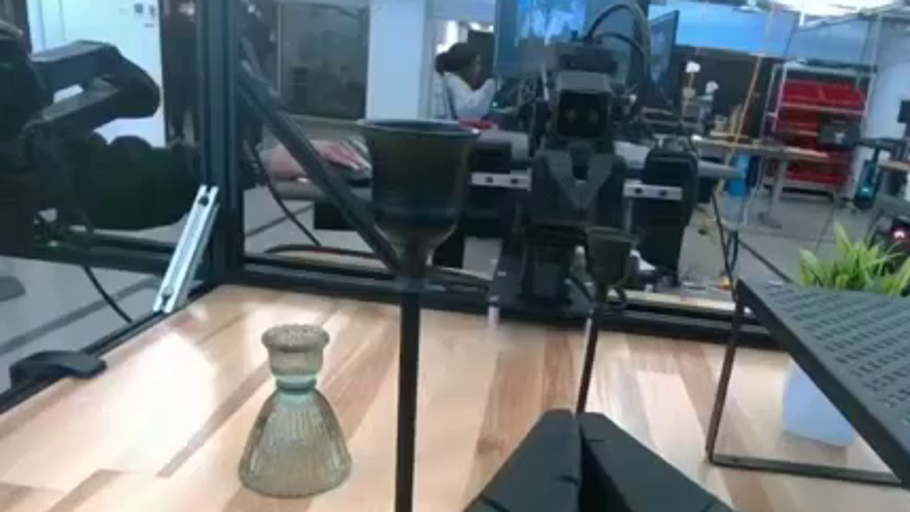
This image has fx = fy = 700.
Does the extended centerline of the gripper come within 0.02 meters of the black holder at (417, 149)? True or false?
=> False
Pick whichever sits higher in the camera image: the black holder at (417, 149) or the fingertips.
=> The black holder at (417, 149)
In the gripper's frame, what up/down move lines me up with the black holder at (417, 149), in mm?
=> up by 35
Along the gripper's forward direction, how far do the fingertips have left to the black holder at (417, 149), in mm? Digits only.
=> 85
